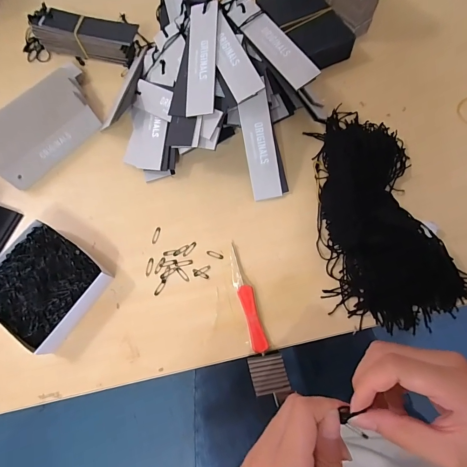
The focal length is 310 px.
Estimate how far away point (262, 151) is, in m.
0.334
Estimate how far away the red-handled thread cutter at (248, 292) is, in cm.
31.5
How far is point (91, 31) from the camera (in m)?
0.401
